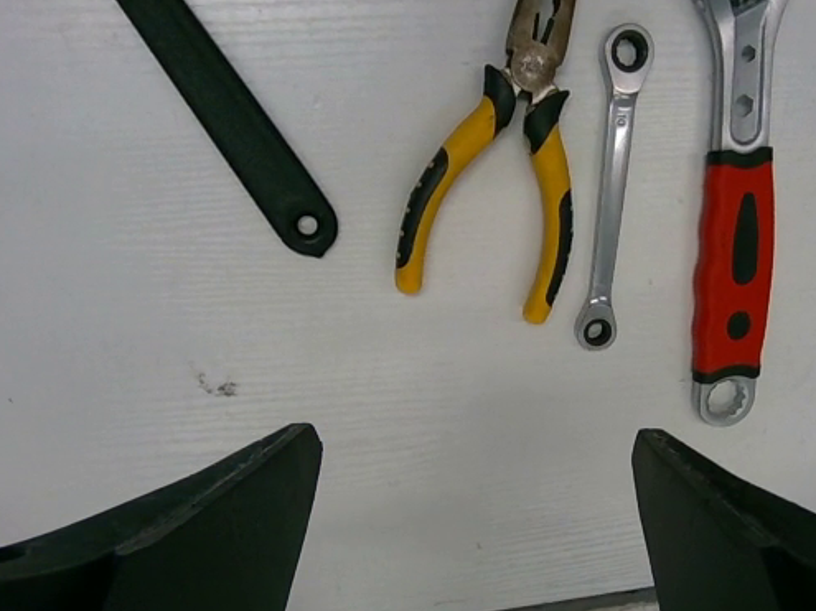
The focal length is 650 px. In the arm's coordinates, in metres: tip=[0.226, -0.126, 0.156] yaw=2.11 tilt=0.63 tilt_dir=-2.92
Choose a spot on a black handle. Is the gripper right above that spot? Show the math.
Black handle: pixel (226, 109)
Spot straight below the gripper: (415, 315)
Offset right in the image ≈ -0.068 m
Offset up in the image ≈ 0.083 m
Image right, in the arm's axes = (cos(yaw), sin(yaw)) = (cos(2.11), sin(2.11)) = (-0.513, 0.858)
Image up, in the arm's axes = (-sin(yaw), cos(yaw)) = (-0.858, -0.513)
Move = offset right × image right + offset up × image up = -0.068 × (-0.513, 0.858) + 0.083 × (-0.858, -0.513) = (-0.036, -0.101) m
Target = tip + move = (0.226, -0.126) + (-0.036, -0.101) = (0.190, -0.227) m
Distance to move = √((-0.036)² + (-0.101)²) = 0.107 m
Lined up (within 0.02 m)? 0.107 ≥ 0.02, so no
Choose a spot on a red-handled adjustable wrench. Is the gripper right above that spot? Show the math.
Red-handled adjustable wrench: pixel (734, 224)
Spot straight below the gripper: (415, 315)
Offset right in the image ≈ 0.140 m
Offset up in the image ≈ 0.039 m
Image right, in the arm's axes = (cos(yaw), sin(yaw)) = (cos(2.11), sin(2.11)) = (-0.513, 0.858)
Image up, in the arm's axes = (-sin(yaw), cos(yaw)) = (-0.858, -0.513)
Move = offset right × image right + offset up × image up = 0.140 × (-0.513, 0.858) + 0.039 × (-0.858, -0.513) = (-0.105, 0.100) m
Target = tip + move = (0.226, -0.126) + (-0.105, 0.100) = (0.121, -0.026) m
Distance to move = √((-0.105)² + 0.100²) = 0.145 m
Lined up (within 0.02 m)? 0.145 ≥ 0.02, so no
